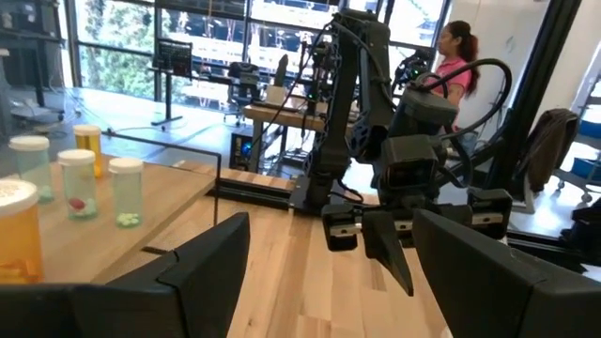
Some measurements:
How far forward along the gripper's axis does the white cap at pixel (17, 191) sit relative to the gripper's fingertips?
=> That'd be 7 cm.
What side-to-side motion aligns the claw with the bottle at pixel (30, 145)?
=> My estimate is 26 cm left.
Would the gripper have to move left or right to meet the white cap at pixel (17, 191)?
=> Going by the photo, left.
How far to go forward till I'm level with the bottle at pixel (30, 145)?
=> 17 cm more.
